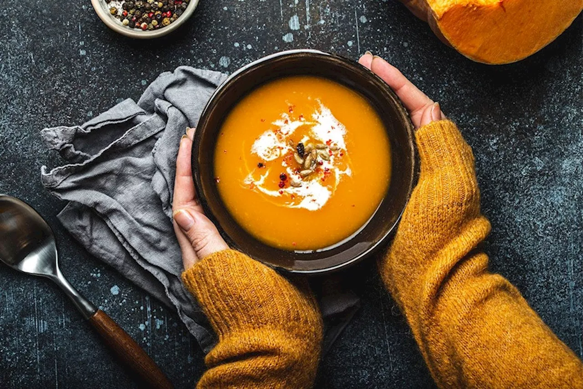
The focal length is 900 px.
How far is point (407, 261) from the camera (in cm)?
68.7
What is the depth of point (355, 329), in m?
0.749
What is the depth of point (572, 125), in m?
0.749
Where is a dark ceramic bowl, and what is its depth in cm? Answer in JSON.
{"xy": [339, 76], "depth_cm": 67.6}
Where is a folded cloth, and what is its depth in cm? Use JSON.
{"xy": [143, 193], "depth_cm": 72.5}
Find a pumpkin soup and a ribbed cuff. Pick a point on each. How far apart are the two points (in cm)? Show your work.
Pumpkin soup: pixel (302, 162), depth ≈ 66.5 cm
Ribbed cuff: pixel (246, 295), depth ≈ 67.4 cm
Difference in the image plane ≈ 10.8 cm
Depth difference = 67.4 - 66.5 = 0.9 cm
Distance = sqrt(difference in the image plane^2 + depth difference^2) = sqrt(10.8^2 + 0.9^2) = 10.8 cm
